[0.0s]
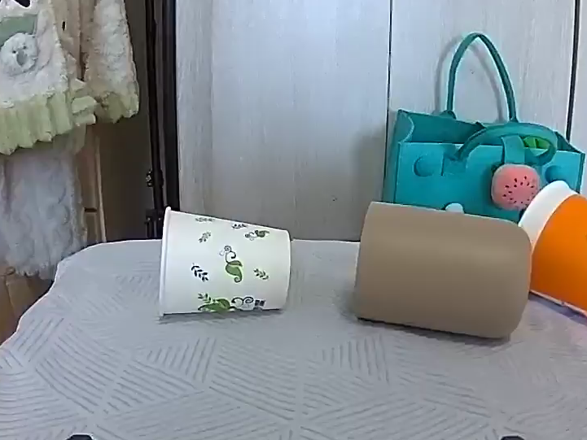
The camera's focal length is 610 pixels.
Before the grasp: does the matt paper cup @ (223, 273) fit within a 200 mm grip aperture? yes
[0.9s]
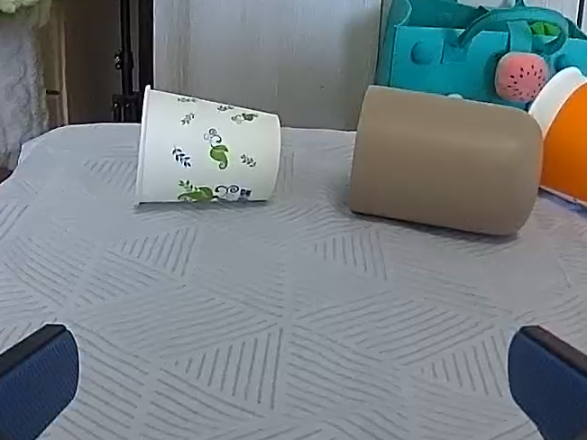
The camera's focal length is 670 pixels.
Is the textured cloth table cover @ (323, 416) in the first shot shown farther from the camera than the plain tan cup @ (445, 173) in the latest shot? no
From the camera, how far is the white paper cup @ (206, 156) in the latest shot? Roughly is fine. 375 mm
